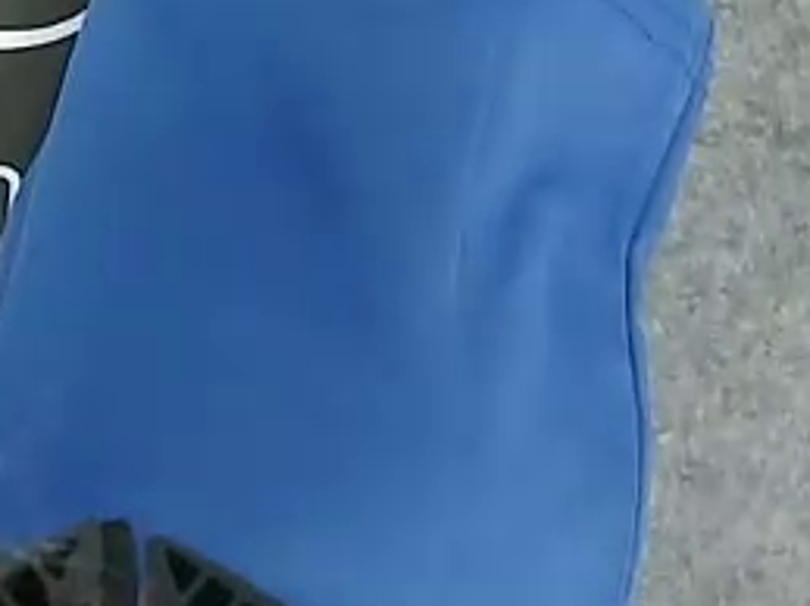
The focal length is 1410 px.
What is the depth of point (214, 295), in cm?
27.6
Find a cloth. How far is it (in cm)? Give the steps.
Position in the image: (314, 335)
Edges: (55, 126), (633, 309)
Apparent size = √((633 - 55)² + (309 - 126)²) = 606 px
Real size ≈ 12.9 cm
Distance from the camera = focal length × real size / apparent size = 1410 × 12.9 / 606 = 30.0 cm
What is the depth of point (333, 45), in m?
0.28
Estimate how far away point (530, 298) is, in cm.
29.2
